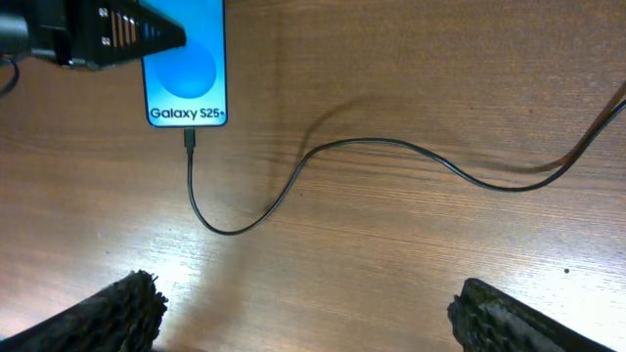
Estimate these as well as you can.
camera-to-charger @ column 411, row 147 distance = 12.4in
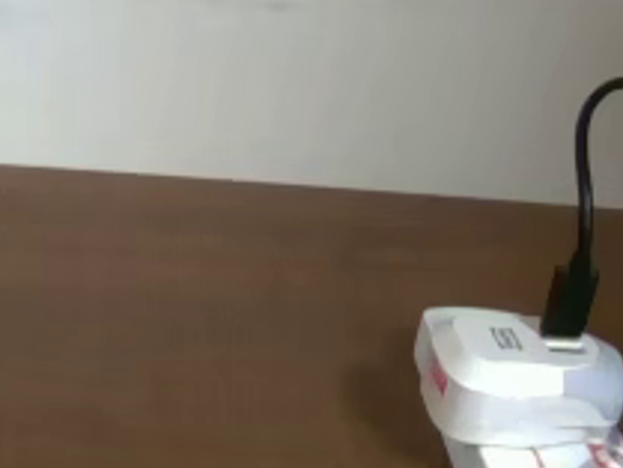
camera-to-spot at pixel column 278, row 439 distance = 15.7in
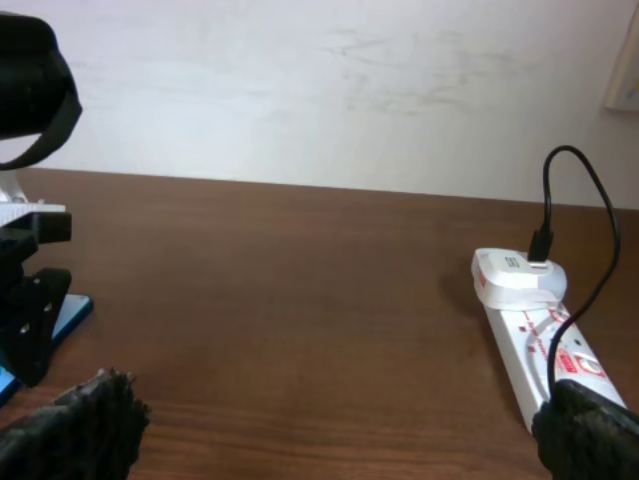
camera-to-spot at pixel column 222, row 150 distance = 24.2in
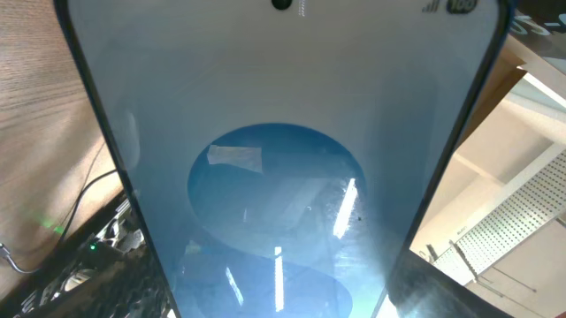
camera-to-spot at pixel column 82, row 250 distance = 20.4in
